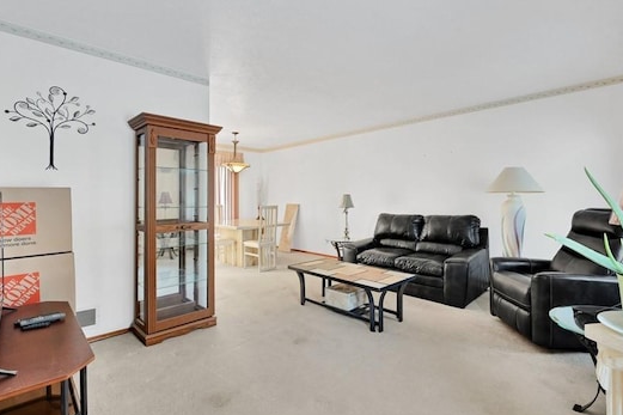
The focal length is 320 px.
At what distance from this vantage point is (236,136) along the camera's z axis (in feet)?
20.6

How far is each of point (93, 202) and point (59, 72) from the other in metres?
1.08

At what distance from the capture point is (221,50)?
274 centimetres

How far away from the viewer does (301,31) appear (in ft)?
7.93

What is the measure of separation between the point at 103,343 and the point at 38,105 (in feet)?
6.56

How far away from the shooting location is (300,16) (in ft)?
7.23

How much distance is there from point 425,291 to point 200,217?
2.71m

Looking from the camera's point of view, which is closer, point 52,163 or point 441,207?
point 52,163

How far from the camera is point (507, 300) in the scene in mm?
2997

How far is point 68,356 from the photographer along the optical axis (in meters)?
1.27

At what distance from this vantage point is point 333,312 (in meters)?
3.46

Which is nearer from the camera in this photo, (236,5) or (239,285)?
(236,5)

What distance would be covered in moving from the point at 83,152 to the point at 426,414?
10.4ft

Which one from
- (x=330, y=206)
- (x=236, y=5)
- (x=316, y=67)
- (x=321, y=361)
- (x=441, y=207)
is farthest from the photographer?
(x=330, y=206)

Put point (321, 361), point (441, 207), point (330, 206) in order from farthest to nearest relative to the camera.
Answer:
point (330, 206) → point (441, 207) → point (321, 361)

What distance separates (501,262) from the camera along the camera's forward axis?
10.9ft

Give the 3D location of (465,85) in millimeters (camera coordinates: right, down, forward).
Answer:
(1769, -1398, 3578)

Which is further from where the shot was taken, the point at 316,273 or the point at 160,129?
the point at 316,273

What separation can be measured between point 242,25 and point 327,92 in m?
1.65

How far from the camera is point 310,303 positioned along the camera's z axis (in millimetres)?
3770

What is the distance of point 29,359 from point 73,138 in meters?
2.03

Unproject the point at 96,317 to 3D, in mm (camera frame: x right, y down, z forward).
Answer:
(-1860, 948, 2835)

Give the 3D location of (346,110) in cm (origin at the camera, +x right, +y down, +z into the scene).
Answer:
(51, -142, 460)
